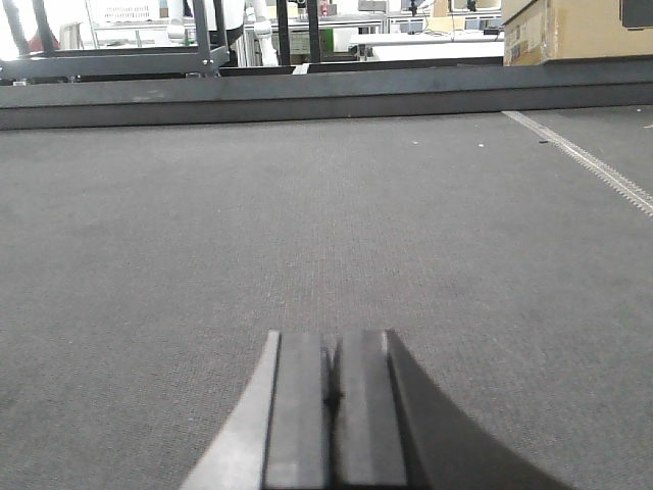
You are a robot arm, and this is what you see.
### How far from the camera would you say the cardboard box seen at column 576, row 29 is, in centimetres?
about 81.8 cm

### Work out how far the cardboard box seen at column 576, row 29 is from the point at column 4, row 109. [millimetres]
about 983 mm

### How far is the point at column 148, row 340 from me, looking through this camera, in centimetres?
about 34.5 cm

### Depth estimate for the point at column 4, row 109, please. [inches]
about 35.4 in

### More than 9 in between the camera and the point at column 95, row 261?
yes

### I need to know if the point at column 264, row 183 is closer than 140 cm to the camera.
yes

